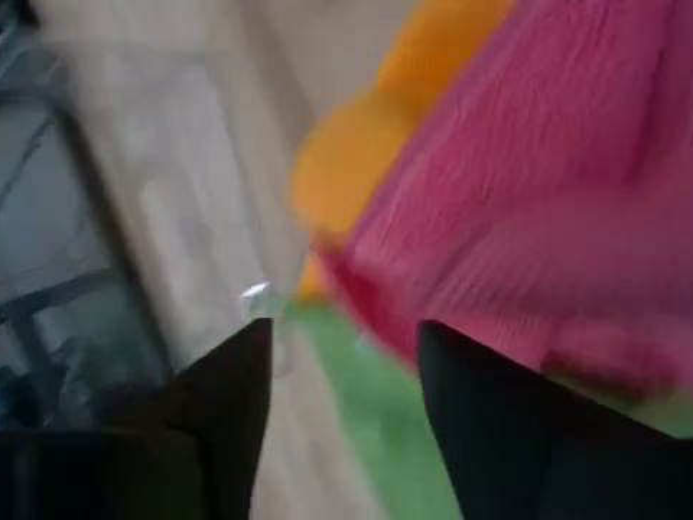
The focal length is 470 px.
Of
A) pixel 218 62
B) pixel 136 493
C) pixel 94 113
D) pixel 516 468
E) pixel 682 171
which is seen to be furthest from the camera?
pixel 94 113

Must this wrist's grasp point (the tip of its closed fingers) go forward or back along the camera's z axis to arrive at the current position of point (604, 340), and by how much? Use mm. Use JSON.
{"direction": "forward", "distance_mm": 38}

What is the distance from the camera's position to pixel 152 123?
0.350 meters

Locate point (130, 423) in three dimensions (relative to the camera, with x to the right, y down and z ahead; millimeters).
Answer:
(-28, 21, 58)

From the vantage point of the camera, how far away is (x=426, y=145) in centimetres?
10.9

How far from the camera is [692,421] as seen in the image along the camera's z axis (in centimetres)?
13.4

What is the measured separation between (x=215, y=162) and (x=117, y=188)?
0.163 meters

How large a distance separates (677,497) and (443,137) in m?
0.080

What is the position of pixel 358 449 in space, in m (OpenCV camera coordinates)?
(0.007, 0.119, 0.293)

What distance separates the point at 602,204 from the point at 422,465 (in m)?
0.144

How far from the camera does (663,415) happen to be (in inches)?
5.55

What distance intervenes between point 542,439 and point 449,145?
0.066 m

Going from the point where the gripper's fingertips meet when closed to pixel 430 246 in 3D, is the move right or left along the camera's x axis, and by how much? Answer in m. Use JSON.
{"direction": "right", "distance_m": 0.020}

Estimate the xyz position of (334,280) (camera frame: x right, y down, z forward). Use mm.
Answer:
(-5, 7, 167)

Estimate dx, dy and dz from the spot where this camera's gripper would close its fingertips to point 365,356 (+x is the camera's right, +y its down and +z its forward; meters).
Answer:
(0.008, 0.029, 0.130)

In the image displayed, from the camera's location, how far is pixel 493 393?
75 mm

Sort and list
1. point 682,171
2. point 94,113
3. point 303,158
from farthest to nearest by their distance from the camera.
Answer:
1. point 94,113
2. point 303,158
3. point 682,171

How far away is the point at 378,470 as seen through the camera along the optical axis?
0.285m

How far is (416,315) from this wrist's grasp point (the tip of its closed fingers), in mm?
61

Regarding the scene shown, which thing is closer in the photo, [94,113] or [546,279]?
[546,279]

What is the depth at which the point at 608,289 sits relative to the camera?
4.41 inches

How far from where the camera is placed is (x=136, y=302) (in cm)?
43.9

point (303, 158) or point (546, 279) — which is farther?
point (303, 158)

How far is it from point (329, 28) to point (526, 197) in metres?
0.164

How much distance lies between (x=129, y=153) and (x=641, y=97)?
15.12 inches

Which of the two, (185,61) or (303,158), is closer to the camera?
(303,158)

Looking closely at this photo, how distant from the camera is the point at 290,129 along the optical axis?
0.865ft
